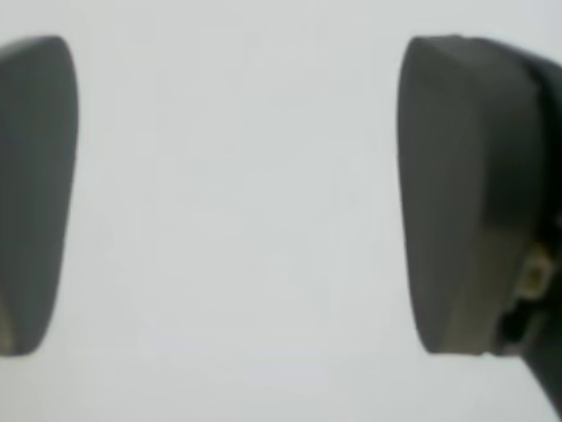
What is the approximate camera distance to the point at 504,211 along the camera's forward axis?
8.3 centimetres

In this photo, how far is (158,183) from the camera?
22.6 cm

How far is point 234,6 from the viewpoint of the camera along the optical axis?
238mm

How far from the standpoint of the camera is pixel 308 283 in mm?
209

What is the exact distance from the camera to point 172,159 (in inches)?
8.93

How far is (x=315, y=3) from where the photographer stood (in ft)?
0.763

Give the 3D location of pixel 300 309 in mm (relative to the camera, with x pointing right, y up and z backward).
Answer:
(5, -26, -207)

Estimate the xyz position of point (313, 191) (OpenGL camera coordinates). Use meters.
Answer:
(0.009, 0.006, -0.215)

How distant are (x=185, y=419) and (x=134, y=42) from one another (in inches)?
4.71

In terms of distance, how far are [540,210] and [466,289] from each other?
0.013 m

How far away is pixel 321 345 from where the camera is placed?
20.4 cm

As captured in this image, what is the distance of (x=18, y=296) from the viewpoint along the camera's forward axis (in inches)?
3.63

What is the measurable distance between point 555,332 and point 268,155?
0.462 feet

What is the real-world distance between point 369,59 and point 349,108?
17 mm

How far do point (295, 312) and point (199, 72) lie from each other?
8.2cm

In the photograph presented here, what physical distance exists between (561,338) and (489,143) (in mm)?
24

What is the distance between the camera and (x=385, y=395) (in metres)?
0.197

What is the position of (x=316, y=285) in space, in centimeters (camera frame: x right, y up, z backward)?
(1.0, -2.0, -20.8)
